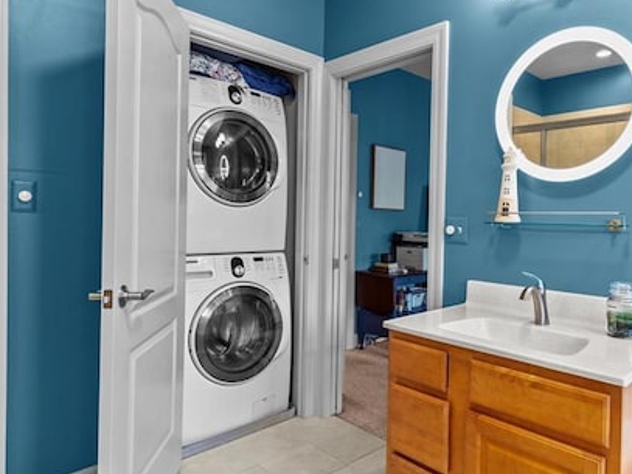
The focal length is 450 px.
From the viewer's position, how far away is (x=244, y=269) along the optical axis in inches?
97.5

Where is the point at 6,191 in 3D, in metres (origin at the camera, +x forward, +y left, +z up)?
(1.78, 1.09, 0.17)

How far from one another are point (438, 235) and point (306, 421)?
4.54ft

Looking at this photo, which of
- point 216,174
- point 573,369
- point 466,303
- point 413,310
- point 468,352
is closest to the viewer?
point 573,369

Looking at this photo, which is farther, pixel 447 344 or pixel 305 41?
pixel 305 41

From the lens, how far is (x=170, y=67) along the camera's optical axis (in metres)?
1.82

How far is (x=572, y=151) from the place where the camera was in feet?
5.12

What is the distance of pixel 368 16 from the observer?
237 centimetres

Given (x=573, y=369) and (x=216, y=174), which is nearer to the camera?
(x=573, y=369)

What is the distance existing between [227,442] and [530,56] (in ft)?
7.59

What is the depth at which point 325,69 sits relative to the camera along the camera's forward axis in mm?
2626

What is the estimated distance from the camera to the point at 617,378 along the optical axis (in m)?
0.97

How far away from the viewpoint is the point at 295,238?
9.10 feet

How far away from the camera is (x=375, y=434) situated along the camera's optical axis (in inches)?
97.4

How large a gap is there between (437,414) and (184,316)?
1.25 metres

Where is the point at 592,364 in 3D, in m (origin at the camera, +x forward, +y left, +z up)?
(1.06, -0.70, -0.32)

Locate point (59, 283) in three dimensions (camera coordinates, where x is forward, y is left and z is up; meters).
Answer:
(1.92, 0.98, -0.18)

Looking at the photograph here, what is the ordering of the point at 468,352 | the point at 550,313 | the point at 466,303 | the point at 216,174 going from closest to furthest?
the point at 468,352 < the point at 550,313 < the point at 466,303 < the point at 216,174

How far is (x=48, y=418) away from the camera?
1.94 metres

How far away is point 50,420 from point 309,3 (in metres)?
2.39

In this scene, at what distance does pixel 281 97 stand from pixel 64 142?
125 centimetres

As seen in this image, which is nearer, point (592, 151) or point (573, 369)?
point (573, 369)

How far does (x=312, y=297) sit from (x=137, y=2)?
1.69 metres
